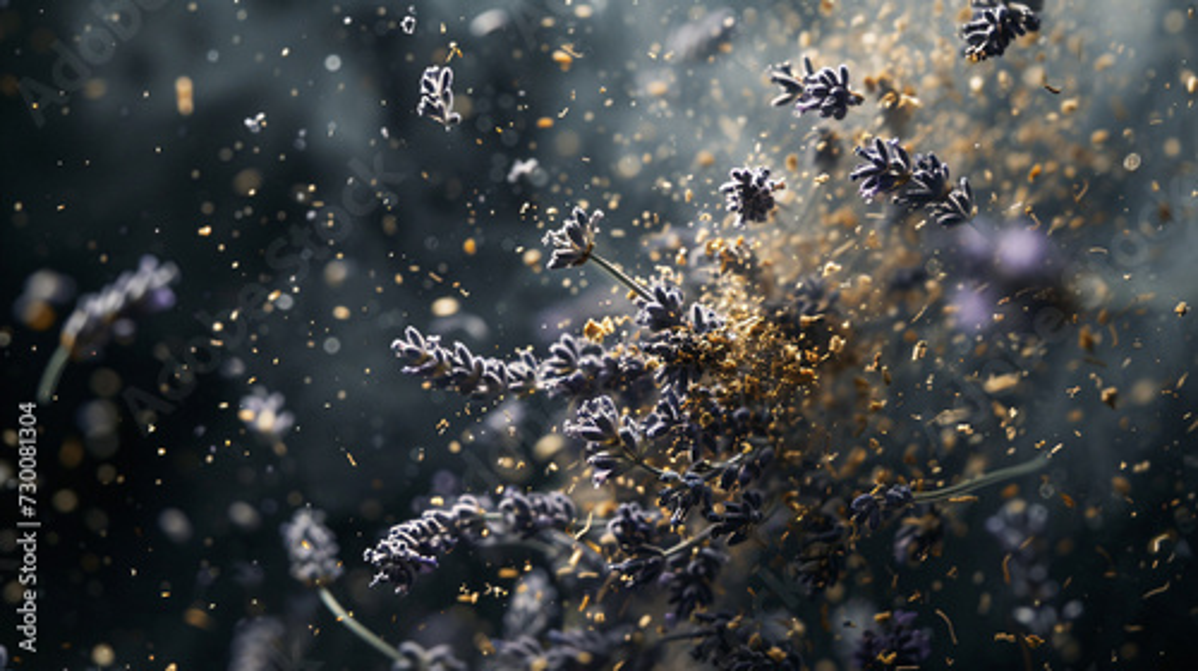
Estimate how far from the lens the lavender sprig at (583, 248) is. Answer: 0.332 meters
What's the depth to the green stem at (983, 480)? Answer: 0.346 meters
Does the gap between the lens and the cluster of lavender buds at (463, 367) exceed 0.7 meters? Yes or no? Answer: No
